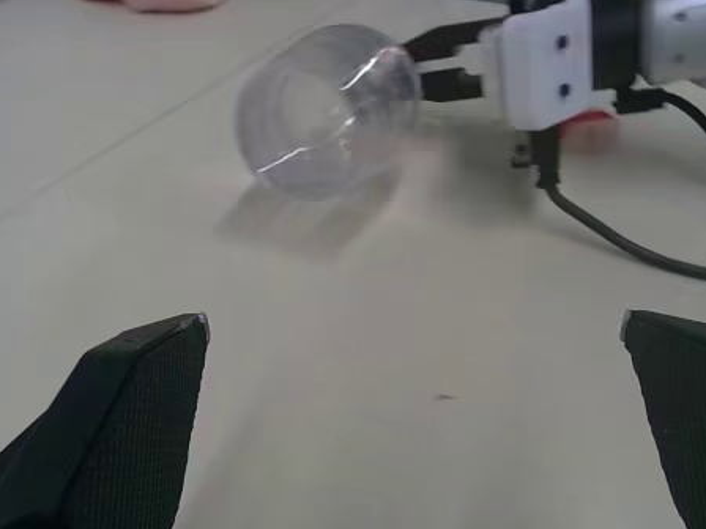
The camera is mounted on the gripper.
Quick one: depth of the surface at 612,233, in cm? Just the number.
29.0
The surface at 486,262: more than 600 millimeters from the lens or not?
nope
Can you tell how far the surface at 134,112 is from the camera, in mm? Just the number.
403
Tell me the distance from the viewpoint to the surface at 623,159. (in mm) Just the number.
363
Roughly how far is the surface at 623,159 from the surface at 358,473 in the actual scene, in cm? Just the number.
26.4
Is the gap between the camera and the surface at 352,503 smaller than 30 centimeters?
yep
